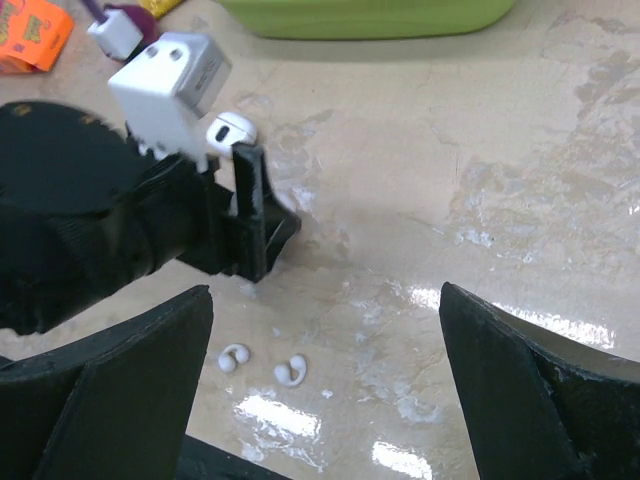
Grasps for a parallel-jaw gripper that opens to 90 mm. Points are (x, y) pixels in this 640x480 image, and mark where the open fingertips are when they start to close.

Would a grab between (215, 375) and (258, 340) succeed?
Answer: Yes

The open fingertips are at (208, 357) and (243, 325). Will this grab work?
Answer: No

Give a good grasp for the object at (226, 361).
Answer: [[209, 379], [265, 336]]

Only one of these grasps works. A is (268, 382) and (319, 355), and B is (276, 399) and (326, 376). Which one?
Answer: A

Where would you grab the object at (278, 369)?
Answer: [[271, 388], [316, 351]]

